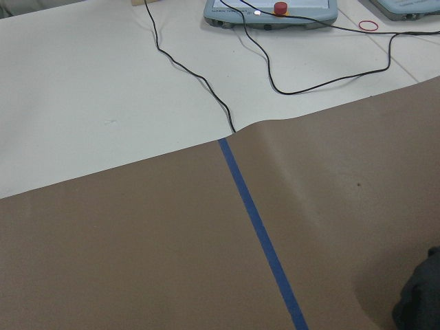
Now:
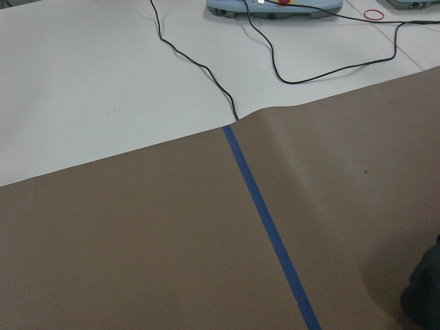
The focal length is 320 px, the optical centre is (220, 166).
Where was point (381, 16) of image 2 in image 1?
[376, 27]
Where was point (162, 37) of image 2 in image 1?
[160, 47]
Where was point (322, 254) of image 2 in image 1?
[316, 267]
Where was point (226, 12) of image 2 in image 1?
[223, 23]
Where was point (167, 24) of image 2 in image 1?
[164, 34]
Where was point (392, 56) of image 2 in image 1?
[386, 66]
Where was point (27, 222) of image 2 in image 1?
[25, 235]
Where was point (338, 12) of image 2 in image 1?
[333, 23]
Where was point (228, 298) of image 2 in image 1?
[223, 312]
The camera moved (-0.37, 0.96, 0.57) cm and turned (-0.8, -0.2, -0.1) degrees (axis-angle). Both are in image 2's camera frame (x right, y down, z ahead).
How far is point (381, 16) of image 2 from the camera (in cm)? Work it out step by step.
In image 1: (376, 27)
Lens distortion: small
Corrected for the turn = (376, 27) rotated by (0.8, 0.2, 0.1) degrees = (379, 22)
Shift in y = 22 - 16 = 6 px, too small to triangulate
Estimated depth: about 69.8 cm
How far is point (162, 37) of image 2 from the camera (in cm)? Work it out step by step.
In image 1: (160, 47)
Lens distortion: small
Corrected for the turn = (160, 47) rotated by (0.8, 0.2, 0.1) degrees = (161, 42)
Shift in y = 42 - 37 = 5 px, too small to triangulate
Estimated depth: about 70.4 cm
